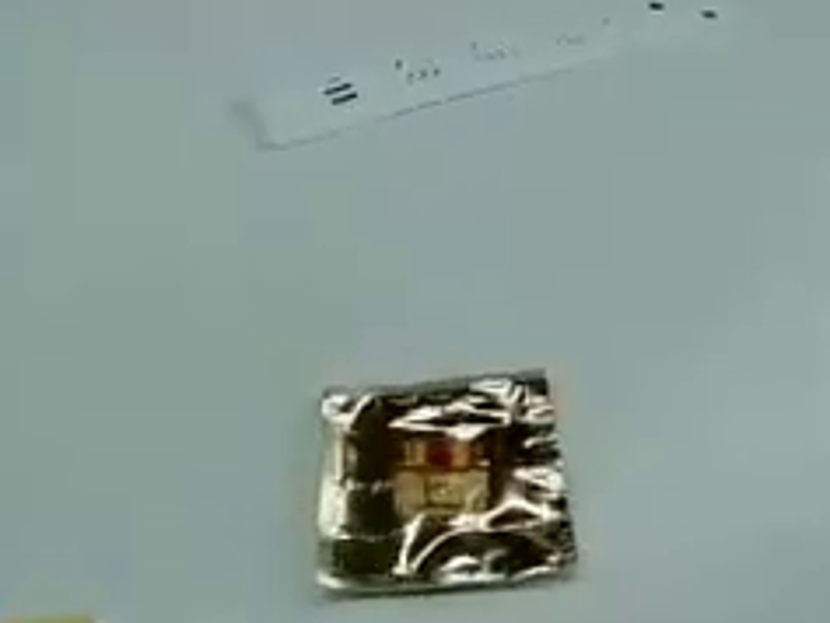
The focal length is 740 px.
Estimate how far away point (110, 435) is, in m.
0.196
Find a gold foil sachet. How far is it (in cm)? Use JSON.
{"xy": [450, 484], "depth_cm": 18.9}
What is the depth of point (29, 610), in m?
0.155
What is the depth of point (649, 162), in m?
0.295
